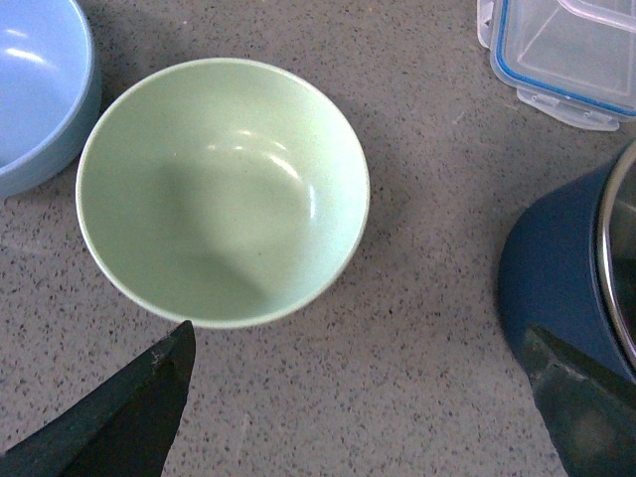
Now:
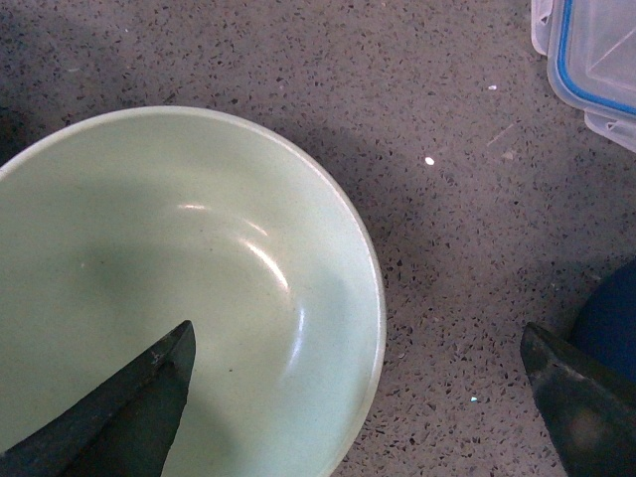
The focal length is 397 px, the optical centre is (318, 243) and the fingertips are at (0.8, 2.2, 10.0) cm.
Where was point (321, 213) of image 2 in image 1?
[332, 139]
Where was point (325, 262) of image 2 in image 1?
[331, 174]
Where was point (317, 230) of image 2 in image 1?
[328, 151]
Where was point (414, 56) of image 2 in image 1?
[393, 46]
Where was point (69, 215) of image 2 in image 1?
[155, 133]
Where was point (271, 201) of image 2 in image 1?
[296, 132]
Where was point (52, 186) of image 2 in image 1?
[151, 109]
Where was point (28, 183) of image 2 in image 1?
[135, 106]
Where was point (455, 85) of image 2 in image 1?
[423, 68]
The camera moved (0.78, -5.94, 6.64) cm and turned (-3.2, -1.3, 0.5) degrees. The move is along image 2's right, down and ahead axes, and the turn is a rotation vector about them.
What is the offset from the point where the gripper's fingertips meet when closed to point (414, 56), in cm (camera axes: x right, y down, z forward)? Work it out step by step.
Match in image 1: (393, 46)
Lens distortion: small
With the camera's turn undone = (393, 46) rotated by (3.2, 1.3, -0.5) degrees = (403, 16)
Disparity in y = 16 - 56 = -40 px
Pixels from centre = 16 - 243 = -227 px
Depth = (focal length * move down - pixels from centre * move ahead) / disparity = (397 * (-5.94) - (-227) * 6.64) / (-40) = (-2358.18 - (-1507.28)) / (-40) = -850.9 / (-40) = 21.3 cm
Right of the camera = (x - centre x) * depth / focal length = (414 - 318) * 21.3 / 397 = 5.2 cm
Down from the camera = (y - centre y) * depth / focal length = (56 - 243) * 21.3 / 397 = -10.0 cm
From the fingertips = (right, down, depth) - fingertips = (5.2, -10.0, 21.3) - (0.8, 2.2, 10.0) = (4.4, -12.2, 11.3) cm
Between the fingers? no
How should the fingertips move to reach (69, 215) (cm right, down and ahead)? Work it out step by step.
Match in image 1: (155, 133)
Lens distortion: small
With the camera's turn undone = (155, 133) rotated by (3.2, 1.3, -0.5) degrees = (162, 111)
Disparity in y = 111 - 215 = -104 px
Pixels from centre = 111 - 243 = -132 px
Depth = (focal length * move down - pixels from centre * move ahead) / disparity = (397 * (-5.94) - (-132) * 6.64) / (-104) = (-2358.18 - (-876.48)) / (-104) = -1481.7 / (-104) = 14.2 cm
Right of the camera = (x - centre x) * depth / focal length = (69 - 318) * 14.2 / 397 = -8.9 cm
Down from the camera = (y - centre y) * depth / focal length = (215 - 243) * 14.2 / 397 = -1.0 cm
From the fingertips = (right, down, depth) - fingertips = (-8.9, -1.0, 14.2) - (0.8, 2.2, 10.0) = (-9.7, -3.2, 4.2) cm
Between the fingers? no
